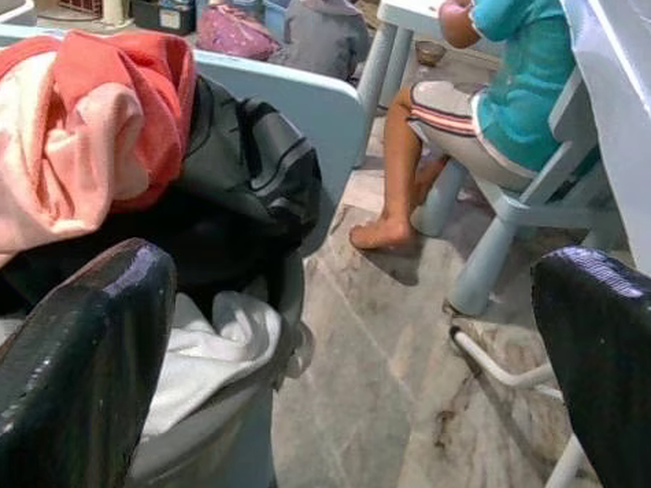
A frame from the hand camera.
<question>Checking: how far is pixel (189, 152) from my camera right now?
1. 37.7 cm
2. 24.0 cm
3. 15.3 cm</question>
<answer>2. 24.0 cm</answer>
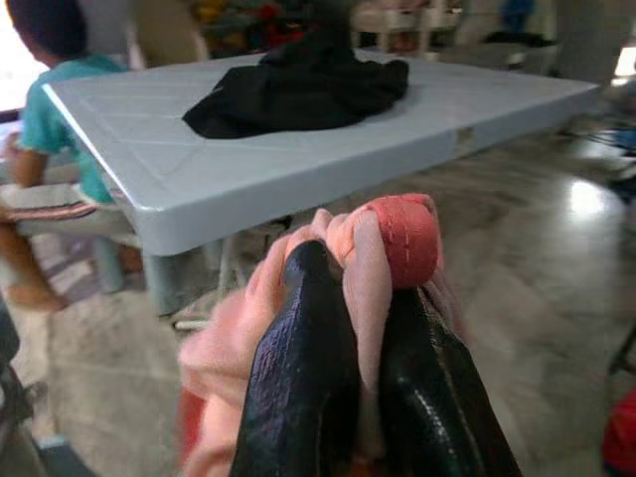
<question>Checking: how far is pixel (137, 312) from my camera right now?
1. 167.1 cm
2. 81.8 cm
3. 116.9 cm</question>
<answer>3. 116.9 cm</answer>
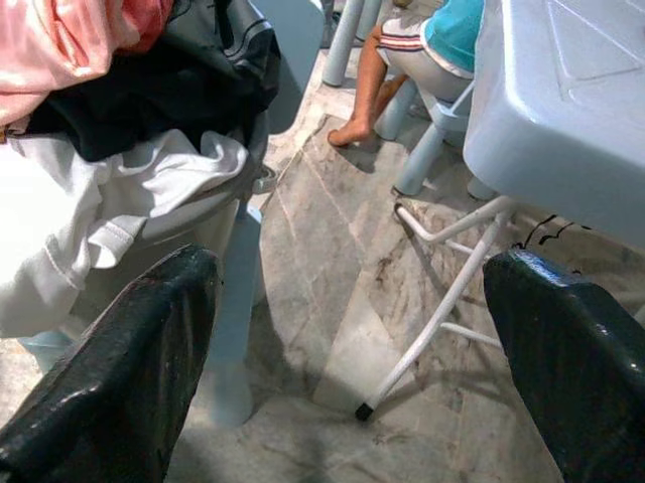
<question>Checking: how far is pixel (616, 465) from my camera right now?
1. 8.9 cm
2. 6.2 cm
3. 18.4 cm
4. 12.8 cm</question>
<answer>2. 6.2 cm</answer>
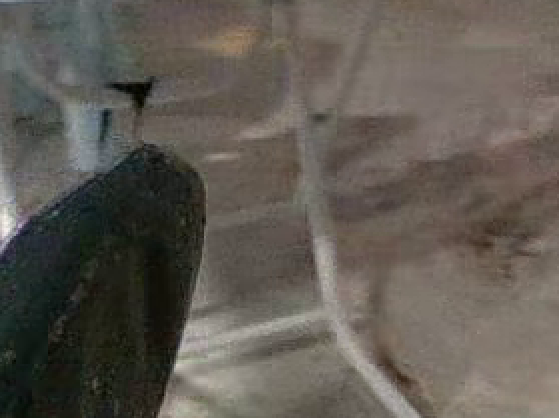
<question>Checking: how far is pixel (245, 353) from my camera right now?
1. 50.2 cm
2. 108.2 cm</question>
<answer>2. 108.2 cm</answer>
